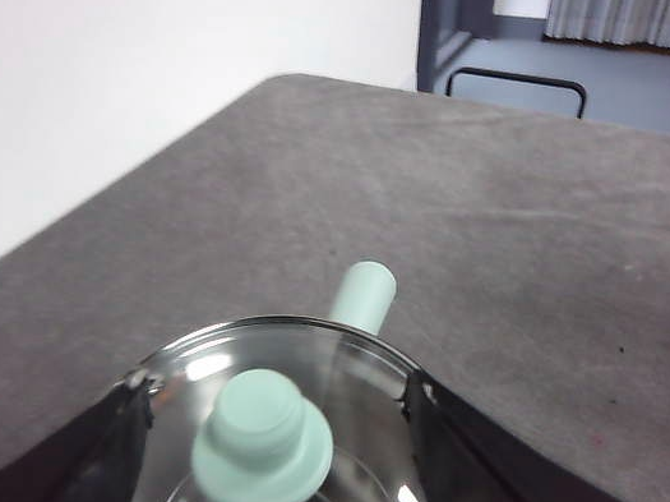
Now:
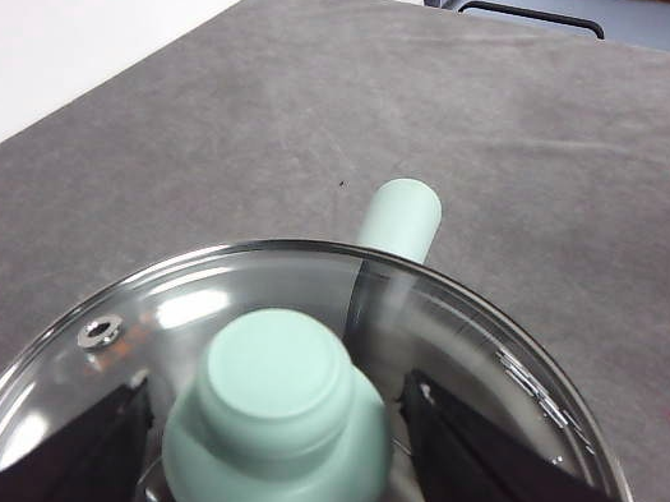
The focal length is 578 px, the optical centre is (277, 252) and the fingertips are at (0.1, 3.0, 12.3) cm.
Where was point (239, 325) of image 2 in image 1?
[238, 378]
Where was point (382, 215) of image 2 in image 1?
[347, 293]
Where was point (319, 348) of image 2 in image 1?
[285, 393]
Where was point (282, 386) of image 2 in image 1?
[261, 415]
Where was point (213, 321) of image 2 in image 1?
[223, 375]
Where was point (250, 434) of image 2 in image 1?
[242, 442]
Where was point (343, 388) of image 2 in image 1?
[296, 415]
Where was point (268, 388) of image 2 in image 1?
[253, 416]
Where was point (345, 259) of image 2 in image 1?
[317, 331]
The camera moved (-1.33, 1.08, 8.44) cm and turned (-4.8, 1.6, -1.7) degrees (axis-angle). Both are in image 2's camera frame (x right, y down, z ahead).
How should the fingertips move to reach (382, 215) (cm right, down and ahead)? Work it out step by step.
Match in image 1: (347, 293)
Lens distortion: small
With the camera's turn undone = (347, 293) rotated by (4.8, -1.6, 1.7) degrees = (330, 246)
Parallax in x = 330 - 382 = -52 px
Pixels from centre = 330 - 277 = 53 px
Depth = (focal length * move right - pixels from centre * move ahead) / parallax = (578 * (-1.33) - 53 * 8.44) / (-52) = (-768.74 - 447.32) / (-52) = -1216.06 / (-52) = 23.4 cm
Right of the camera = (x - centre x) * depth / focal length = (382 - 277) * 23.4 / 578 = 4.3 cm
Down from the camera = (y - centre y) * depth / focal length = (215 - 252) * 23.4 / 578 = -1.5 cm
Offset = (right, down, depth) - fingertips = (4.3, -1.5, 23.4) - (0.1, 3.0, 12.3) = (4.2, -4.5, 11.1) cm
Between the fingers? no
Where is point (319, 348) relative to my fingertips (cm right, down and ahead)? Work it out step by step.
Match in image 1: (285, 393)
Lens distortion: small
With the camera's turn undone = (285, 393) rotated by (4.8, -1.6, 1.7) degrees = (265, 343)
Parallax in x = 265 - 319 = -54 px
Pixels from centre = 265 - 277 = -12 px
Depth = (focal length * move right - pixels from centre * move ahead) / parallax = (578 * (-1.33) - (-12) * 8.44) / (-54) = (-768.74 - (-101.28)) / (-54) = -667.46 / (-54) = 12.4 cm
Right of the camera = (x - centre x) * depth / focal length = (319 - 277) * 12.4 / 578 = 0.9 cm
Down from the camera = (y - centre y) * depth / focal length = (348 - 252) * 12.4 / 578 = 2.1 cm
Offset = (right, down, depth) - fingertips = (0.9, 2.1, 12.4) - (0.1, 3.0, 12.3) = (0.8, -0.9, 0.1) cm
Between the fingers? yes
